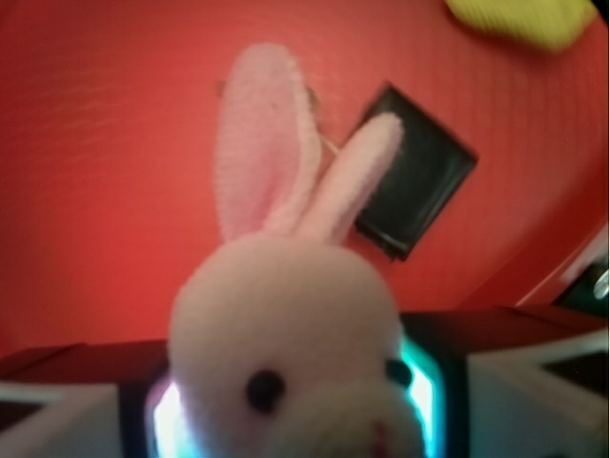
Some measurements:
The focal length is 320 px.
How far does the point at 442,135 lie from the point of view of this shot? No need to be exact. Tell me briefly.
The depth is 11 centimeters.
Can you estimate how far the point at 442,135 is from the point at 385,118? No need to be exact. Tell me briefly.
Somewhere around 2 centimeters.
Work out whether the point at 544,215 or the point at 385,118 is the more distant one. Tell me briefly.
Farther: the point at 544,215
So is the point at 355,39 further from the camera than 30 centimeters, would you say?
nope
